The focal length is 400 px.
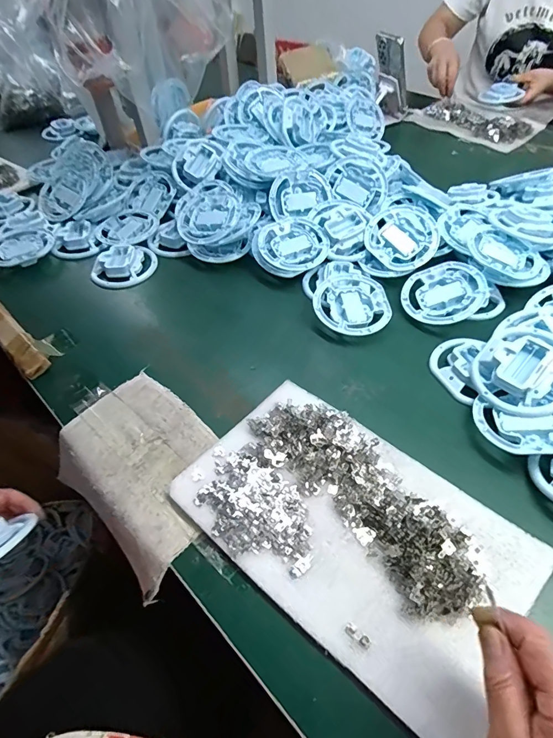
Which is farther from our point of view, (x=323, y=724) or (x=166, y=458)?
(x=166, y=458)

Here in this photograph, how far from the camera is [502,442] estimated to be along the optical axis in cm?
41.1

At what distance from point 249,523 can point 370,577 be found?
0.11m

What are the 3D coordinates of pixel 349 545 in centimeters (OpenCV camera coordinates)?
(6.6, 15.9, 35.9)

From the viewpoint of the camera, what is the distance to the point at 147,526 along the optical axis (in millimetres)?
379

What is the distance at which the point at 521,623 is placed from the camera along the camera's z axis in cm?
24.5

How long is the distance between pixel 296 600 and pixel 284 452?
0.13 meters

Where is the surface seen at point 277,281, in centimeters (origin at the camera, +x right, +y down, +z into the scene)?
(0.1, -13.7, 62.1)

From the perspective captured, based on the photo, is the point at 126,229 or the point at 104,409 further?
the point at 126,229

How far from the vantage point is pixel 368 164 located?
0.66 meters

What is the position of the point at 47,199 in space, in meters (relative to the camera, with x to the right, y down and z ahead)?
(-0.470, -0.348, 0.818)

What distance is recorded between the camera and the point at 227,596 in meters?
0.34

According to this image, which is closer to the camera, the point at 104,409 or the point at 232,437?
the point at 232,437

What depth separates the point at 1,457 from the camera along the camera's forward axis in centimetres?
84.5

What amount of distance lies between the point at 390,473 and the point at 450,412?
0.398 feet

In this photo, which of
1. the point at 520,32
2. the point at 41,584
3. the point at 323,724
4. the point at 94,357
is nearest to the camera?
the point at 323,724

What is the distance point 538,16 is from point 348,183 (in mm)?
925

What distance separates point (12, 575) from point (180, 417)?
0.66 meters

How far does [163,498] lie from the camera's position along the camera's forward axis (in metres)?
0.39

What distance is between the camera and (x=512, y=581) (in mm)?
340

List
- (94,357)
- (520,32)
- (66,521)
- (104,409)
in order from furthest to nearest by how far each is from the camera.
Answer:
(520,32) → (66,521) → (94,357) → (104,409)

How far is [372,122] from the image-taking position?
0.96m

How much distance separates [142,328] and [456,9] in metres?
1.33
